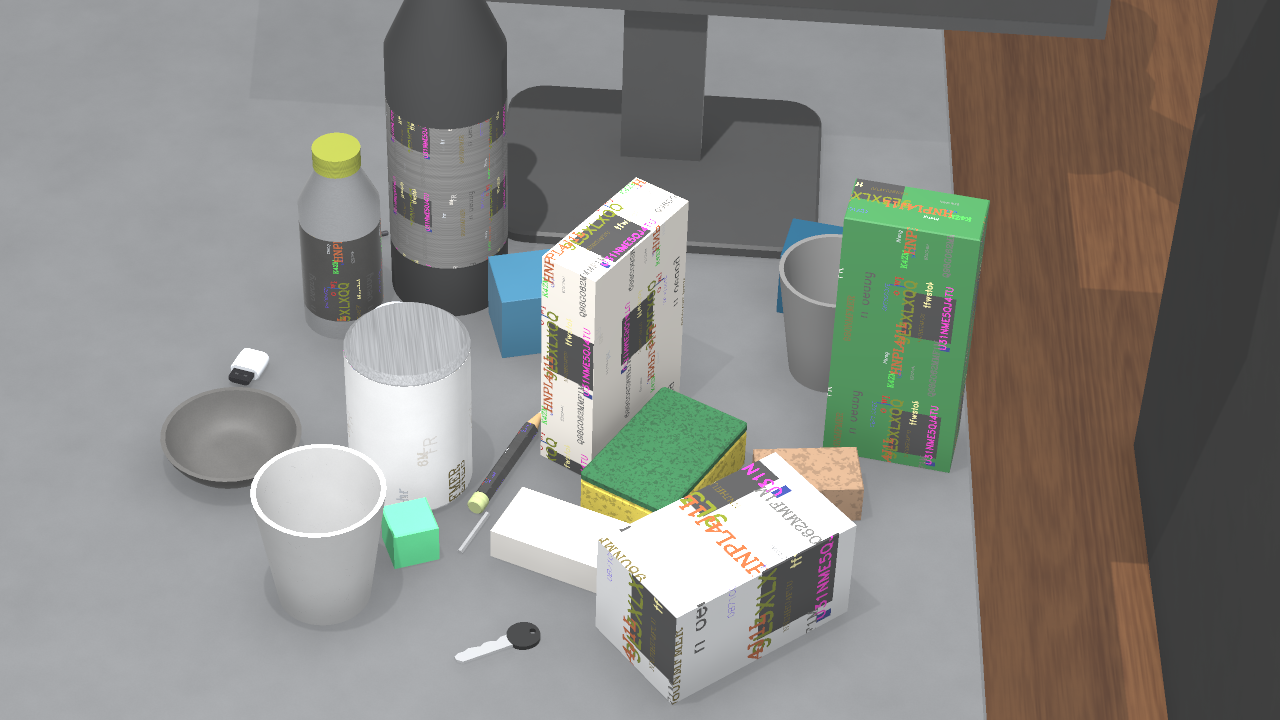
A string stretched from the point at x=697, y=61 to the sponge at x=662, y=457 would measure 33 cm.
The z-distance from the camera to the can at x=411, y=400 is 167 cm.
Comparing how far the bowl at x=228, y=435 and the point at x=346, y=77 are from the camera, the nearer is the bowl at x=228, y=435.
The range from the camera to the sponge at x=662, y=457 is 173 cm.
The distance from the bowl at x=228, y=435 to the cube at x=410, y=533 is 16 cm.
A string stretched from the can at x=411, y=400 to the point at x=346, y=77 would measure 47 cm.
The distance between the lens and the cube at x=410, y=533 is 168 cm.
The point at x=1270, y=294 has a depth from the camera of 223 cm.
